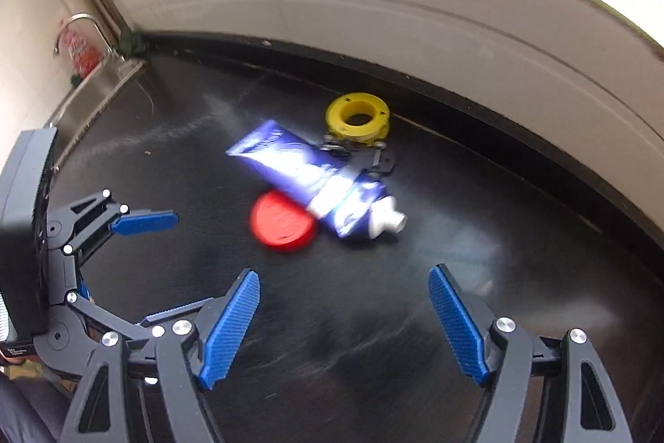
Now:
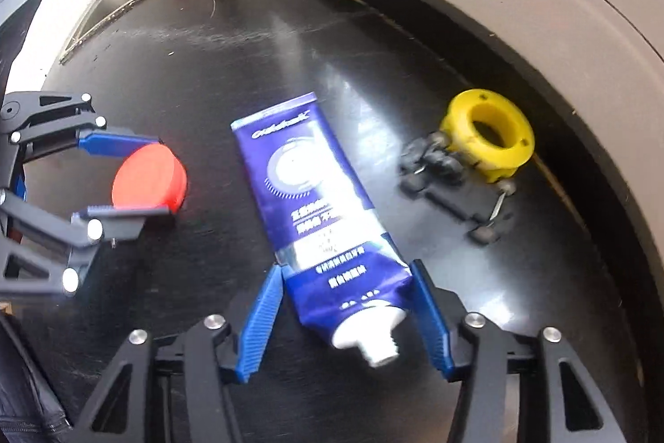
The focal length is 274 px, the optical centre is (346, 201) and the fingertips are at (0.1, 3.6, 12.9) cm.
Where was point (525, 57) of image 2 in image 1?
[366, 59]
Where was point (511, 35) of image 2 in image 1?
[353, 51]
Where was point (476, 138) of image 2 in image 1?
[348, 125]
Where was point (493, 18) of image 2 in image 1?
[339, 46]
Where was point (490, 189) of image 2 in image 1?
[371, 150]
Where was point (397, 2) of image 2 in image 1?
[282, 59]
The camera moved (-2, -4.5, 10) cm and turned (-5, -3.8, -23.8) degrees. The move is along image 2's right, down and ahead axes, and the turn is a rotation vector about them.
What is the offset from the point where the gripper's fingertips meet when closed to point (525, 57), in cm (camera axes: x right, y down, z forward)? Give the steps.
In image 1: (366, 59)
Lens distortion: too large to triangulate
Depth ≈ 13.3 cm
Right of the camera ≈ 11.9 cm
Down from the camera ≈ -9.6 cm
Offset = (right, down, depth) − fingertips = (11.9, -9.6, 13.3) − (0.1, 3.6, 12.9) = (11.8, -13.2, 0.4) cm
Is that point where the fingertips would close? no
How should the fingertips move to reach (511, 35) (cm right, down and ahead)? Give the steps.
In image 1: (353, 51)
Lens distortion: too large to triangulate
Depth ≈ 13.2 cm
Right of the camera ≈ 11.0 cm
Down from the camera ≈ -11.1 cm
Offset = (right, down, depth) − fingertips = (11.0, -11.1, 13.2) − (0.1, 3.6, 12.9) = (10.9, -14.7, 0.3) cm
Is that point where the fingertips would close? no
